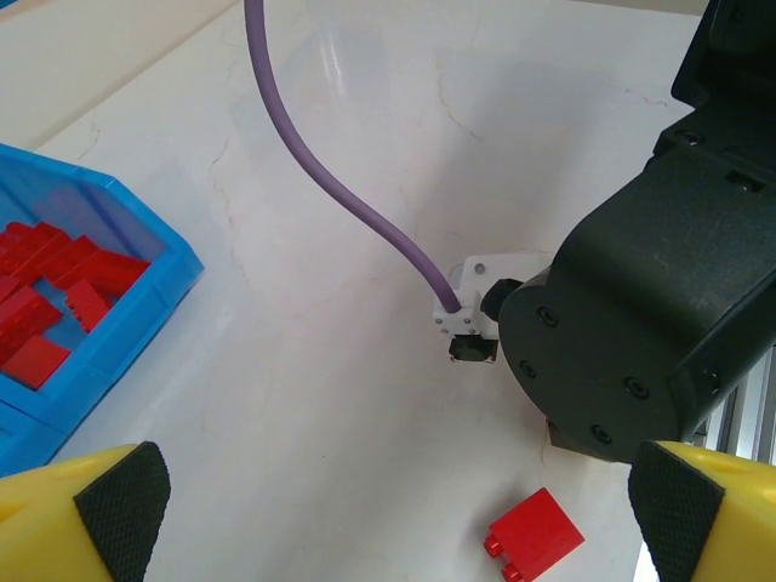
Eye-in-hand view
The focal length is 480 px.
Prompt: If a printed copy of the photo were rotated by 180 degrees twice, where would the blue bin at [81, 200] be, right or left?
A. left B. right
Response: A

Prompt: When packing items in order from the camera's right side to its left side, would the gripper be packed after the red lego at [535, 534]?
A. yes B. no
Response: A

